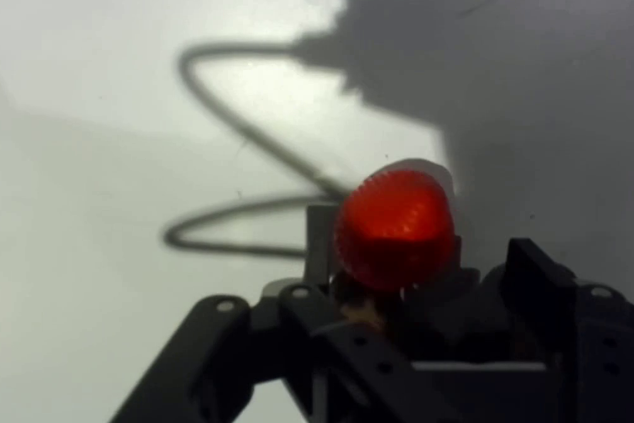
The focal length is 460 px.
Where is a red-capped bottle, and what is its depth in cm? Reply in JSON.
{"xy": [397, 230], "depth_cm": 15.9}
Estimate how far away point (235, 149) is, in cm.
19.6
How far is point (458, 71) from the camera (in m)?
0.181
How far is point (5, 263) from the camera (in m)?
0.220
